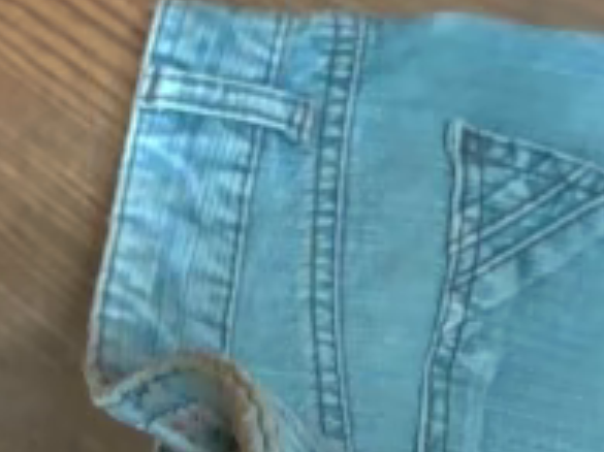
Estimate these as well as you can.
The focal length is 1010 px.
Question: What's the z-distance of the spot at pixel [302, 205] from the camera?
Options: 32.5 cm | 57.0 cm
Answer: 32.5 cm

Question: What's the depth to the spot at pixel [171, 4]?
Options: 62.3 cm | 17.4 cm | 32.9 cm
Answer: 32.9 cm

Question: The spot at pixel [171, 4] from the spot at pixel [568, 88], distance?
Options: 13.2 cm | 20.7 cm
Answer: 13.2 cm

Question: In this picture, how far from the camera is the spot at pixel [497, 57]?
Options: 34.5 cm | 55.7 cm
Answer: 34.5 cm

